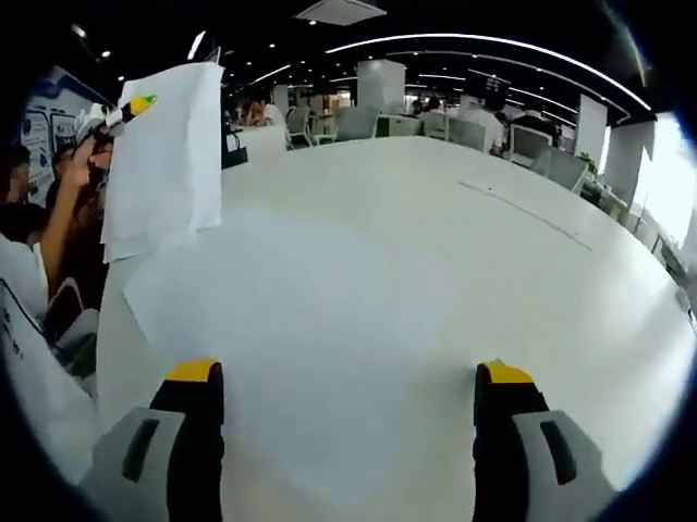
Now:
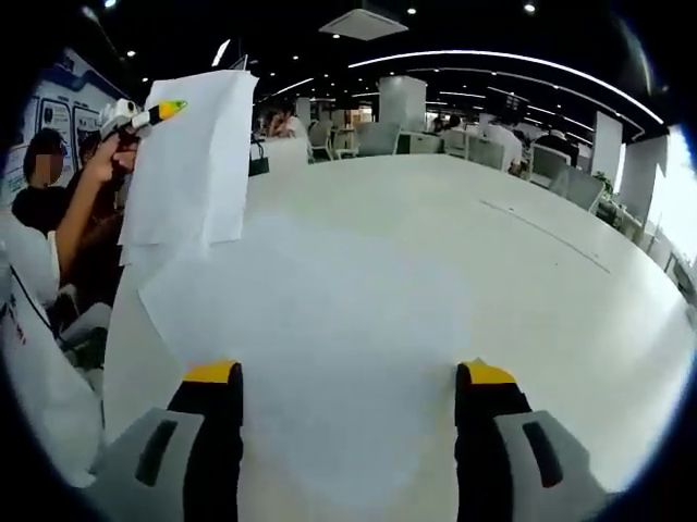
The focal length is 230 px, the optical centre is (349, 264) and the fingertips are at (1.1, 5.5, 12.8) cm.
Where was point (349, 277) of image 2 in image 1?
[328, 266]
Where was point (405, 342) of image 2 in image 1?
[389, 333]
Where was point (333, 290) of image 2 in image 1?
[313, 281]
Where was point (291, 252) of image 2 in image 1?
[270, 244]
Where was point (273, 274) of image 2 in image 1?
[253, 267]
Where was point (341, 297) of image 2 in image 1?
[321, 287]
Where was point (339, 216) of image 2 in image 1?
[317, 204]
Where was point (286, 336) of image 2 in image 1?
[268, 331]
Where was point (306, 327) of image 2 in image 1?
[287, 321]
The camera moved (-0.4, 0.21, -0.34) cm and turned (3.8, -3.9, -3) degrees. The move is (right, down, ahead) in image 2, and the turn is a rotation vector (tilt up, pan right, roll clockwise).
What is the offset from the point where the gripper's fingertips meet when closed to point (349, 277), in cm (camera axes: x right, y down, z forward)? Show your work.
In image 1: (328, 266)
Lens distortion: small
With the camera's turn undone = (328, 266) rotated by (-3.8, 3.9, 3) degrees = (343, 281)
Parallax in x = 343 - 349 = -6 px, too small to triangulate
Depth: about 18.9 cm
Right of the camera = (x - centre x) * depth / focal length = (349 - 349) * 18.9 / 230 = 0.0 cm
Down from the camera = (y - centre y) * depth / focal length = (277 - 264) * 18.9 / 230 = 1.1 cm
From the fingertips = (right, down, depth) - fingertips = (0.0, 1.1, 18.9) - (1.1, 5.5, 12.8) = (-1.1, -4.4, 6.1) cm
Between the fingers? no
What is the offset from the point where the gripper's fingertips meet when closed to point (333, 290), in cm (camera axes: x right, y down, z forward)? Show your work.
In image 1: (313, 281)
Lens distortion: small
With the camera's turn undone = (313, 281) rotated by (-3.8, 3.9, 3) degrees = (327, 295)
Parallax in x = 327 - 333 = -6 px, too small to triangulate
Depth: about 17.5 cm
Right of the camera = (x - centre x) * depth / focal length = (333 - 349) * 17.5 / 230 = -1.2 cm
Down from the camera = (y - centre y) * depth / focal length = (290 - 264) * 17.5 / 230 = 2.0 cm
From the fingertips = (right, down, depth) - fingertips = (-1.2, 2.0, 17.5) - (1.1, 5.5, 12.8) = (-2.3, -3.5, 4.7) cm
Between the fingers? no
